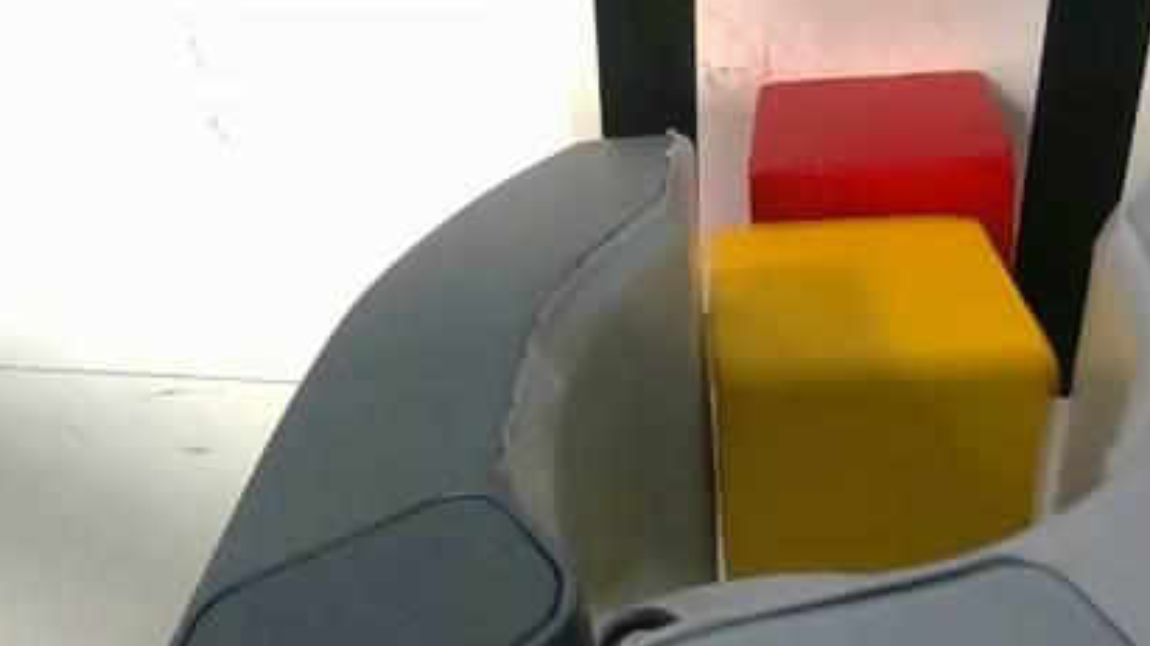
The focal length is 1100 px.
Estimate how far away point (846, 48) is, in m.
0.194
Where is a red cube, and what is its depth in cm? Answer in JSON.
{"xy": [907, 146], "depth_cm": 16.8}
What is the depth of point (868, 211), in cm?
16.3
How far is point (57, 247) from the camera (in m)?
0.231
